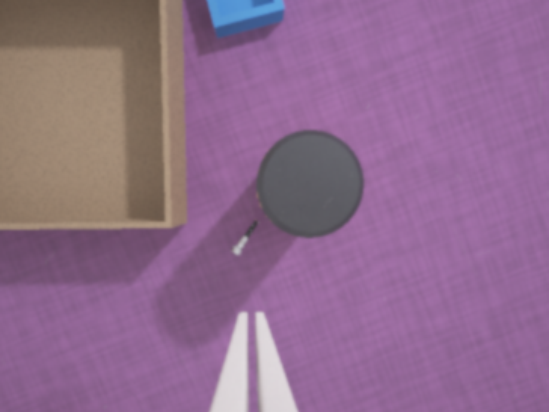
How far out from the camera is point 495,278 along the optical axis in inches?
13.63

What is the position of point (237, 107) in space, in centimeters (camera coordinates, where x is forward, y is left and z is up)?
(33.2, 3.4, 9.0)

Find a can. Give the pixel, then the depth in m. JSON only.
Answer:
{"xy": [309, 183], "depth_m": 0.214}

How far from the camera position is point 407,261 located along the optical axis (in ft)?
1.122

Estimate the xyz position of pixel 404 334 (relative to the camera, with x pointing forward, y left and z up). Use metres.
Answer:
(0.343, -0.127, -0.125)

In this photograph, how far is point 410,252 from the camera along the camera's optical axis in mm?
342

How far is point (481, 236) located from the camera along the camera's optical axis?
0.345 meters

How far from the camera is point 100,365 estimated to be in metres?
0.329

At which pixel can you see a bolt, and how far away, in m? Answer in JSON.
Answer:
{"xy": [245, 239], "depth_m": 0.327}

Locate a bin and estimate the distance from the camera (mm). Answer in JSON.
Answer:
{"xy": [33, 86], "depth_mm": 320}

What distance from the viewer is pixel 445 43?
1.119 ft

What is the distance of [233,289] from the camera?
0.334 meters

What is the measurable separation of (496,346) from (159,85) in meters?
0.407

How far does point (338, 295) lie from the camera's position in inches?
13.36
